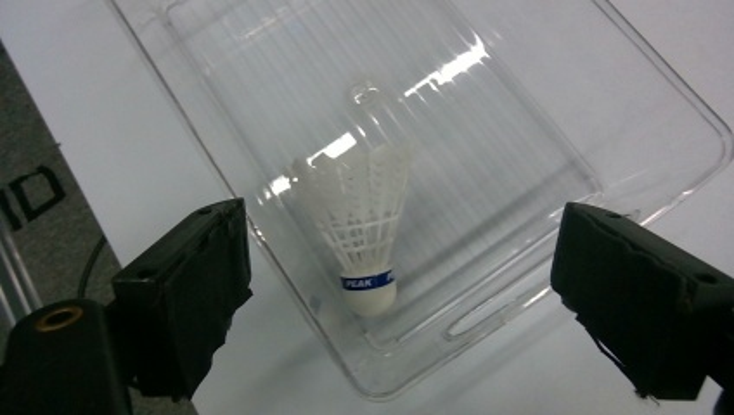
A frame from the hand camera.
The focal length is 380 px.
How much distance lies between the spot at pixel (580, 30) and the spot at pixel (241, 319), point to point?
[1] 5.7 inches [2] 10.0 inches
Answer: [2]
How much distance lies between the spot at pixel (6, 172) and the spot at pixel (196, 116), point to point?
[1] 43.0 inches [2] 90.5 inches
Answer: [1]
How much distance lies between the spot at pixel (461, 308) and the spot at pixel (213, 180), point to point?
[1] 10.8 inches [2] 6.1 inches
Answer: [2]
